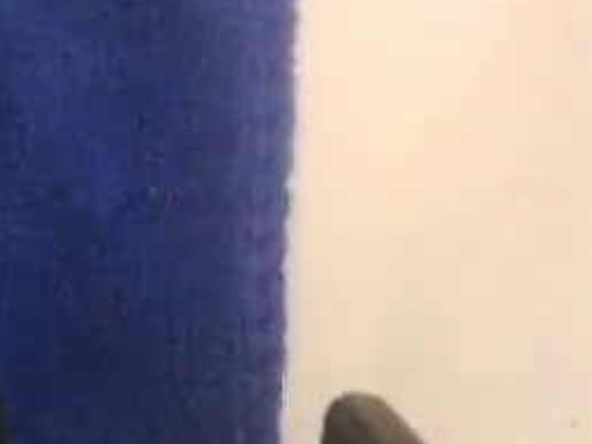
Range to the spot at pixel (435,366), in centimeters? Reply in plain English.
Relative to the camera, the spot at pixel (435,366) sits at a depth of 13.8 centimeters.

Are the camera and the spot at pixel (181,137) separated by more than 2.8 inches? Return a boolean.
true

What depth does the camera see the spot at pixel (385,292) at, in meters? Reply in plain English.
The depth of the spot at pixel (385,292) is 0.135 meters.

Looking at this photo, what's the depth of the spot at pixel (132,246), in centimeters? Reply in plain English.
In this image, the depth of the spot at pixel (132,246) is roughly 12.4 centimeters.

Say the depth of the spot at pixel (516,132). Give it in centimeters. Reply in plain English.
Measured from the camera, the spot at pixel (516,132) is 13.3 centimeters away.

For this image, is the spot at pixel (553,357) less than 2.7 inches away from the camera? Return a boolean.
false

